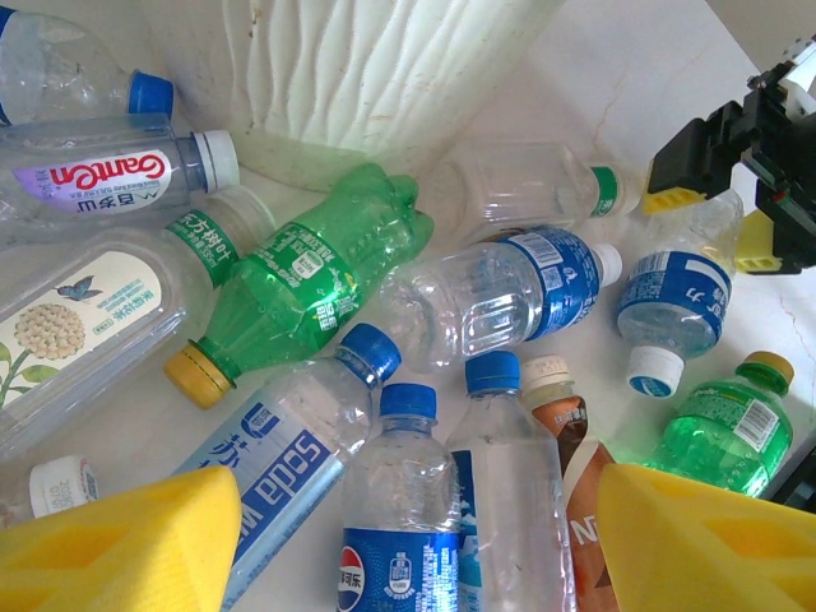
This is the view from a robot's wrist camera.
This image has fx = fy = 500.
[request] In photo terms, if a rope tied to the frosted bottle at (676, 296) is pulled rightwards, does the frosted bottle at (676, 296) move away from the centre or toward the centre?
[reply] Away from the centre
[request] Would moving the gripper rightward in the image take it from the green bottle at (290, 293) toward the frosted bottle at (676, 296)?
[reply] Yes
